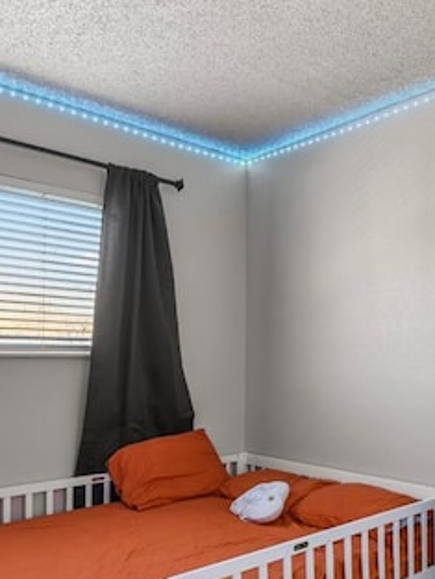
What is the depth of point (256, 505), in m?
2.816
